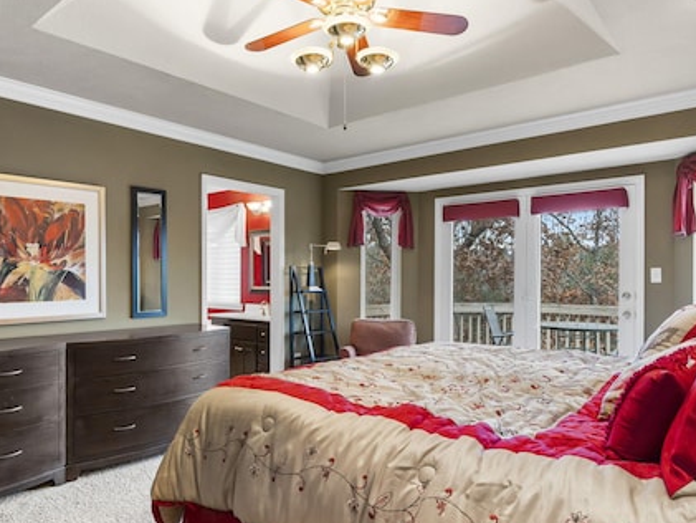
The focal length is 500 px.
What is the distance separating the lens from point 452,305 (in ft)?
17.5

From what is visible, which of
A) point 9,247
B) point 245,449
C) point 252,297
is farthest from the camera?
point 252,297

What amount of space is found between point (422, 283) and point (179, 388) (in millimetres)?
2915

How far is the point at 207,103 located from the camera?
3573mm

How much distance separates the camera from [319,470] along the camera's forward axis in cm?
146

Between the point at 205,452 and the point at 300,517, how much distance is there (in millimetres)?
526

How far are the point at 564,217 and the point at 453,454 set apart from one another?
3872 mm

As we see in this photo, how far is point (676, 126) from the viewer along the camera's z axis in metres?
3.42

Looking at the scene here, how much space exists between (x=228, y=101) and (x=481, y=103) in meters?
1.78

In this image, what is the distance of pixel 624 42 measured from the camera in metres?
2.65

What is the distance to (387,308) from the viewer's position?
5547 millimetres

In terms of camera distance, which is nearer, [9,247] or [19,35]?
[19,35]

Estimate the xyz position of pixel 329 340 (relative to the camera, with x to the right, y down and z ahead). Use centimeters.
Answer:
(-20, 87, 546)

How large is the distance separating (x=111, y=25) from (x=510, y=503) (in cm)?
297

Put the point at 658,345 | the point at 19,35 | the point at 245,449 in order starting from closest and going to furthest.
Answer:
the point at 245,449, the point at 658,345, the point at 19,35

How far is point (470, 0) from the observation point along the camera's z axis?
109 inches

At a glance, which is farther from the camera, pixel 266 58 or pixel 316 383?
pixel 266 58

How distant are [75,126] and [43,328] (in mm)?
1412

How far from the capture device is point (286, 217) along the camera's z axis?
5126mm

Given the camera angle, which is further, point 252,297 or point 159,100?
point 252,297

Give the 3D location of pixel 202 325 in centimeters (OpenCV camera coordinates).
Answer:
(-119, 53, 410)

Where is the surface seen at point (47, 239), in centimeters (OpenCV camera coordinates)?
(-201, -14, 337)

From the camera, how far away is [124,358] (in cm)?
323
